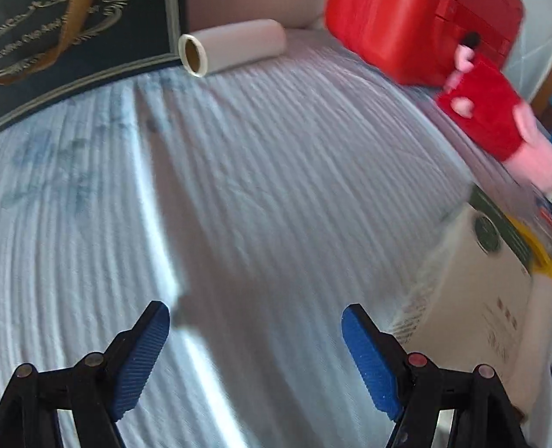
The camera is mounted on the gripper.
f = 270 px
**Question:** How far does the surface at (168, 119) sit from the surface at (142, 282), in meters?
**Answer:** Approximately 0.124 meters.

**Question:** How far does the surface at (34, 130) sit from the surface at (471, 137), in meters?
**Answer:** Approximately 0.454 meters.

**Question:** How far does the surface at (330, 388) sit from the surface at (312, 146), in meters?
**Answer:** Approximately 0.150 meters.

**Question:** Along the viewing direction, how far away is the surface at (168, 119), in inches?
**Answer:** Depth: 7.0 inches.

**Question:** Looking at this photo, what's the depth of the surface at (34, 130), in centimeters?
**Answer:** Roughly 16.2 centimeters.

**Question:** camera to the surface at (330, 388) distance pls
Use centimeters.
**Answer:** I'd estimate 10.4 centimeters.

